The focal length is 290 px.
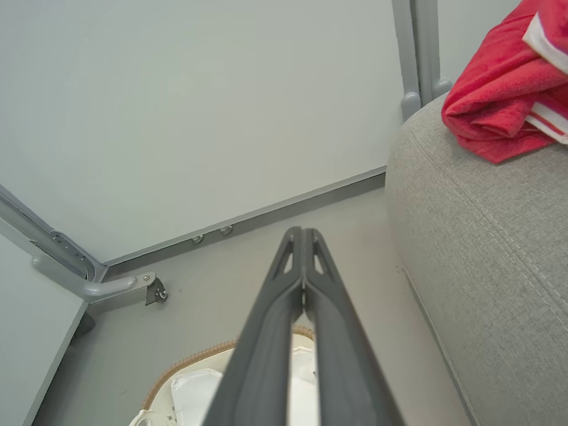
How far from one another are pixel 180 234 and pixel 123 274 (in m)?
0.32

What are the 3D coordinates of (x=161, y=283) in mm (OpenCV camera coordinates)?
(-355, 202, 832)

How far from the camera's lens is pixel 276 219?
0.90 m

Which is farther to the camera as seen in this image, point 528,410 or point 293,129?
point 293,129

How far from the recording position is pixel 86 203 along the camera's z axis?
0.79 m

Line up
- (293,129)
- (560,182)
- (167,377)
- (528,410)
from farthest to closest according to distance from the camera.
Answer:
(293,129), (167,377), (560,182), (528,410)

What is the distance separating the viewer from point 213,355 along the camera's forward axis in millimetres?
457

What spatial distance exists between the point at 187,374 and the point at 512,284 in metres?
0.47

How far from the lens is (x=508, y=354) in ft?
0.61

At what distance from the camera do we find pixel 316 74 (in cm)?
60.4

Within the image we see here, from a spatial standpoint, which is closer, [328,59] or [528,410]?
[528,410]

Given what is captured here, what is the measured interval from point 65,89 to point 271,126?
1.389ft

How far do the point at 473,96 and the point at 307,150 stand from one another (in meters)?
0.49

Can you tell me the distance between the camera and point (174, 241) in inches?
34.86

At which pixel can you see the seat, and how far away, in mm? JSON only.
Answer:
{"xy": [535, 248], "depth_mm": 186}

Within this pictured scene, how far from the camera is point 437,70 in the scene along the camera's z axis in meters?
0.60

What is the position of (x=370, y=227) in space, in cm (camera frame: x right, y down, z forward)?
(21.6, 3.6, 72.5)

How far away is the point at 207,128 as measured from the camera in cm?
66.7
